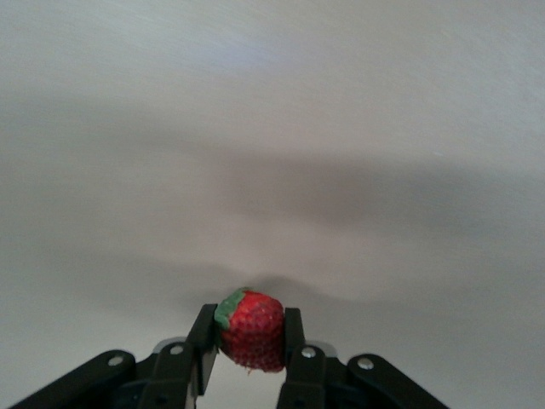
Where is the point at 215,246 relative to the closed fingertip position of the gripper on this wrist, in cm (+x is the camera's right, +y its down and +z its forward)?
(-2.0, -3.8, 0.9)

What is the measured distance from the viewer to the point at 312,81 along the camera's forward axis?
14.7 centimetres

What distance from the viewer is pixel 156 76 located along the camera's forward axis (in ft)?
0.491

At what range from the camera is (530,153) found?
0.497ft

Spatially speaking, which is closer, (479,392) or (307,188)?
(307,188)

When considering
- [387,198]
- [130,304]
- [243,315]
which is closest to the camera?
[243,315]

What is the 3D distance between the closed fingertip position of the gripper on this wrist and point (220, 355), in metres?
0.047

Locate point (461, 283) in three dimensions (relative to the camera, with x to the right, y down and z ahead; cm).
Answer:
(9.9, 4.1, 17.2)

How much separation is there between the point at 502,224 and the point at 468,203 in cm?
2.1

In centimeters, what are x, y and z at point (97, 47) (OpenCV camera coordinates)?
(-8.0, -7.2, 14.7)

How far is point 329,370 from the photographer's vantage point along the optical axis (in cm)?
11.2

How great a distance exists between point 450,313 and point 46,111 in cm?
23.2

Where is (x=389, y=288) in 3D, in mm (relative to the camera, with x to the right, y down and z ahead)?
(61, 44, 175)

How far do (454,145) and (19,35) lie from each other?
0.204m

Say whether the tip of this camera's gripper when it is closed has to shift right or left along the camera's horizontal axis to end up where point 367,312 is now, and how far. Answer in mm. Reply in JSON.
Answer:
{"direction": "right", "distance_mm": 62}

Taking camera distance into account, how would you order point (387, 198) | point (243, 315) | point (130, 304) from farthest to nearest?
point (130, 304) > point (387, 198) > point (243, 315)

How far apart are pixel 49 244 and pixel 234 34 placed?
0.146 meters

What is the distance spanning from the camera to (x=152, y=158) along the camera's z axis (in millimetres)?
161

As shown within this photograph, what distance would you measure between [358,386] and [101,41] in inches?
6.79

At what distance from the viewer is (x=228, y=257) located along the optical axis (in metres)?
0.174

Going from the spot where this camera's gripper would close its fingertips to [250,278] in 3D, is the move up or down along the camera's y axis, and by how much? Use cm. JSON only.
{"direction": "up", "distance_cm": 2.1}

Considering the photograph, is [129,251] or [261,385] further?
[261,385]

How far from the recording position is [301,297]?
0.179 meters

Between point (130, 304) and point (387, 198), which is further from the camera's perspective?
point (130, 304)

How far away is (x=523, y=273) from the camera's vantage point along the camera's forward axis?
169 mm

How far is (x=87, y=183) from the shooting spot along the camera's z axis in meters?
0.166
